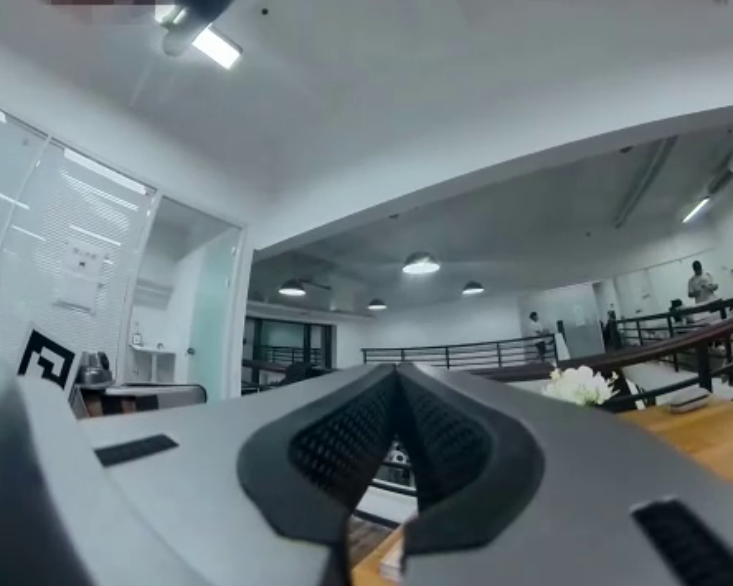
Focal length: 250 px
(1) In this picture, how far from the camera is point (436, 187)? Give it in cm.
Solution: Approx. 151.7 cm
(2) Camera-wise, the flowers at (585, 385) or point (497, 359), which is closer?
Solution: The flowers at (585, 385)
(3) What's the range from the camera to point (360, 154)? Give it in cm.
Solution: Approx. 202.0 cm
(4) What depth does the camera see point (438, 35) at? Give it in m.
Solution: Approx. 1.480 m
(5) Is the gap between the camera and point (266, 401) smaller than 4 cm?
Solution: No
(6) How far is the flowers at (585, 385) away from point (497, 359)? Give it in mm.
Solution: Approx. 6005 mm
